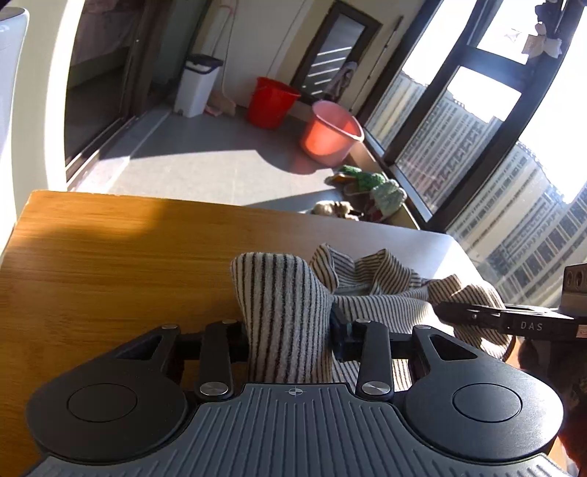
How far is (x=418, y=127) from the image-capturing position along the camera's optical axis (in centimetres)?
159.7

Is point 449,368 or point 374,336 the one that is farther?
point 374,336

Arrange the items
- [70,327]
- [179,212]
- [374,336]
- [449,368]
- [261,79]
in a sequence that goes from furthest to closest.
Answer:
[261,79] > [179,212] > [70,327] > [374,336] > [449,368]

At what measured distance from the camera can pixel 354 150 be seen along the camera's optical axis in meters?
2.06

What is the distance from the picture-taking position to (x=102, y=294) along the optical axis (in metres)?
0.14

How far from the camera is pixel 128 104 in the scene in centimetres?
111.9

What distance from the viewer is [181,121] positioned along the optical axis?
1.49m

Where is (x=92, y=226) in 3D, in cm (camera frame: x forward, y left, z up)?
(16.5, 14.7, 1.3)

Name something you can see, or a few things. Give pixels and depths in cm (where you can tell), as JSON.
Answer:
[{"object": "black-and-white striped garment", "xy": [371, 294]}, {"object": "red bucket", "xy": [272, 103], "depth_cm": 179.9}, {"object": "wooden table", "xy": [128, 257], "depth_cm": 16.5}, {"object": "white bin", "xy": [196, 86], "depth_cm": 141.7}, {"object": "pink bucket", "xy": [330, 132], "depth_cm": 171.9}]

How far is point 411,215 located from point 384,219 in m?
0.17

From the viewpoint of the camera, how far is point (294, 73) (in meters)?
1.98

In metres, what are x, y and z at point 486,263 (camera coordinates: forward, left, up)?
(1.039, -0.886, -0.087)

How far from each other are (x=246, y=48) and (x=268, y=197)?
4.460 ft

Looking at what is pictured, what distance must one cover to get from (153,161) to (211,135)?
0.51 meters

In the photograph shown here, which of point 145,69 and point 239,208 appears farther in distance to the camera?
point 145,69

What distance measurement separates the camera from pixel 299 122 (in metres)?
2.22

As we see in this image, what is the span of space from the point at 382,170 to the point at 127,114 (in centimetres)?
158.8

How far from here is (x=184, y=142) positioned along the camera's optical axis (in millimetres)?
1329
